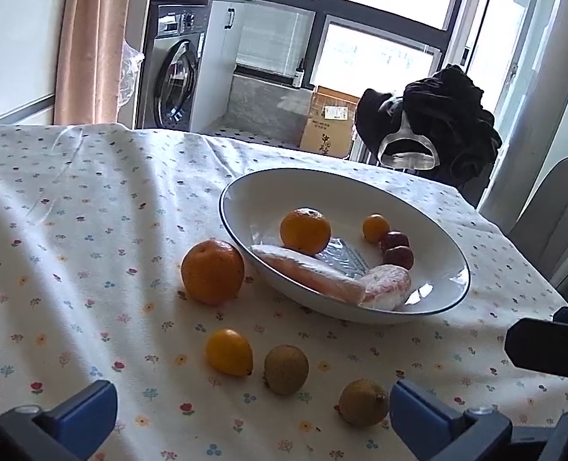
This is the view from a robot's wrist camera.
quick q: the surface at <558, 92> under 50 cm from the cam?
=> nope
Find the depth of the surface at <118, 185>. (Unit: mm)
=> 400 mm
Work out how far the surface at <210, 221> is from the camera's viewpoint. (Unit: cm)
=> 38.1 cm
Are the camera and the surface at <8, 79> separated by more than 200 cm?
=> nope
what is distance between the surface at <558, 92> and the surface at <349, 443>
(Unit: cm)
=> 131.8 cm
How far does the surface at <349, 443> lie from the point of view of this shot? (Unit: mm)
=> 220 mm
